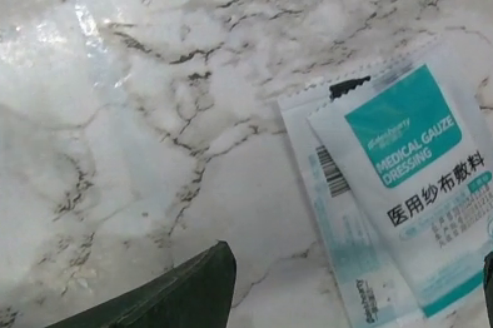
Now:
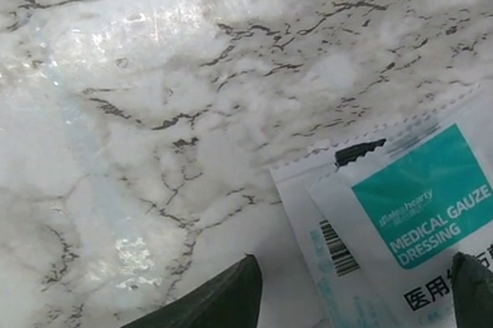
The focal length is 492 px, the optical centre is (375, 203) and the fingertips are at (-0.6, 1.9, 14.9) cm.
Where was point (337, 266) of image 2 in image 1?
[331, 187]
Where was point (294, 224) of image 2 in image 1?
[295, 150]
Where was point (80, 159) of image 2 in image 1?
[101, 90]
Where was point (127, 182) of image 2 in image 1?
[144, 112]
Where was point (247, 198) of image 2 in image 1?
[252, 128]
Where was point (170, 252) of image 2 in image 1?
[181, 179]
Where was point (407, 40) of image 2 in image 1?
out of view
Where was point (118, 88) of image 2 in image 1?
[140, 24]
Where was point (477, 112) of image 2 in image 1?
[441, 55]
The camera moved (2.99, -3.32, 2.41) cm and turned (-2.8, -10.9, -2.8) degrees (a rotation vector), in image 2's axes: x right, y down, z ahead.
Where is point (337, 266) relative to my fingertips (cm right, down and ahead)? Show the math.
Same point in image 1: (331, 187)
Lens distortion: small
With the camera's turn undone = (331, 187) rotated by (2.8, 10.9, 2.8) degrees = (426, 163)
Parallax in y = 163 - 266 = -103 px
Pixels from centre = 163 - 203 = -40 px
Depth = (focal length * move down - pixels from centre * move ahead) / parallax = (492 * (-3.32) - (-40) * 2.41) / (-103) = (-1633.44 - (-96.4)) / (-103) = -1537.04 / (-103) = 14.9 cm
Right of the camera = (x - centre x) * depth / focal length = (337 - 375) * 14.9 / 492 = -1.2 cm
Down from the camera = (y - centre y) * depth / focal length = (266 - 203) * 14.9 / 492 = 1.9 cm
From the fingertips = (right, down, depth) - fingertips = (-1.2, 1.9, 14.9) - (-0.6, 1.9, 14.9) = (-0.6, 0.0, 0.0) cm
Between the fingers? yes
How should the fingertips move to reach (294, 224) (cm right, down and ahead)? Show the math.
Same point in image 1: (295, 150)
Lens distortion: small
With the camera's turn undone = (295, 150) rotated by (2.8, 10.9, 2.8) degrees = (392, 125)
Parallax in y = 125 - 224 = -99 px
Pixels from centre = 125 - 203 = -78 px
Depth = (focal length * move down - pixels from centre * move ahead) / parallax = (492 * (-3.32) - (-78) * 2.41) / (-99) = (-1633.44 - (-187.98)) / (-99) = -1445.46 / (-99) = 14.6 cm
Right of the camera = (x - centre x) * depth / focal length = (294 - 375) * 14.6 / 492 = -2.4 cm
Down from the camera = (y - centre y) * depth / focal length = (224 - 203) * 14.6 / 492 = 0.6 cm
From the fingertips = (right, down, depth) - fingertips = (-2.4, 0.6, 14.6) - (-0.6, 1.9, 14.9) = (-1.8, -1.3, -0.3) cm
Between the fingers? maybe
